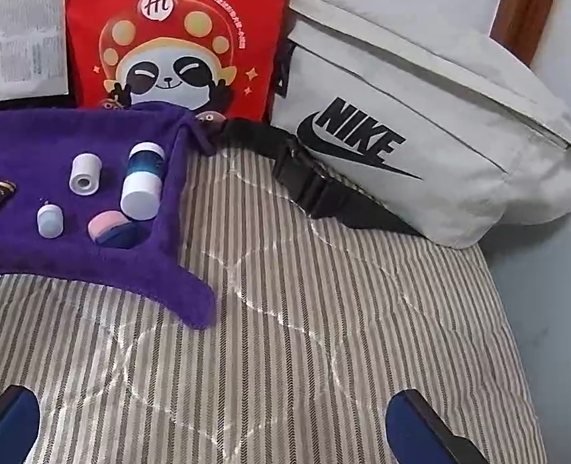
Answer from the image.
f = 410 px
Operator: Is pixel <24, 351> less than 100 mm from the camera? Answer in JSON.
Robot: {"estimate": false}
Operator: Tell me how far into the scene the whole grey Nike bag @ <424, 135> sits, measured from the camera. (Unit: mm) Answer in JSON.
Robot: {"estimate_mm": 353}
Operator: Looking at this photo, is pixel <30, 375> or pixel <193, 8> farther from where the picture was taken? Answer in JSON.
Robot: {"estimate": "pixel <193, 8>"}
